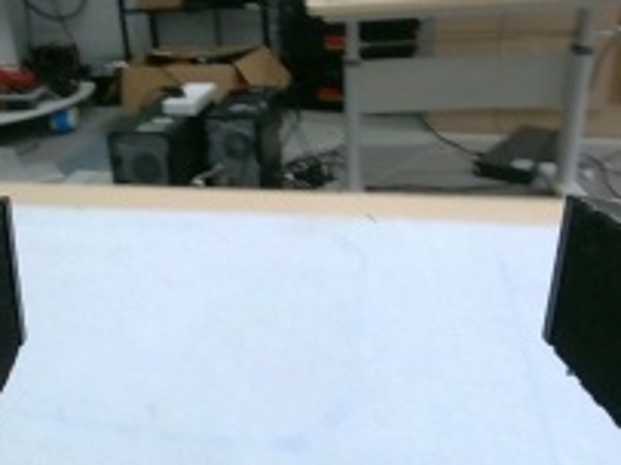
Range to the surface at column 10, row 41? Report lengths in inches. 118.7 inches
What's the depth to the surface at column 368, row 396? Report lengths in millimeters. 273 millimeters
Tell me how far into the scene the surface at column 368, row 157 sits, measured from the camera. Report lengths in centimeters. 255.1 centimeters
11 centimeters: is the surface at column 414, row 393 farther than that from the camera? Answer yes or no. yes
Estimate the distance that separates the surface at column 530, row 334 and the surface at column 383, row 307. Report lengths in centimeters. 6.5 centimeters
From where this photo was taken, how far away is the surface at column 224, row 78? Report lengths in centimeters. 258.6 centimeters
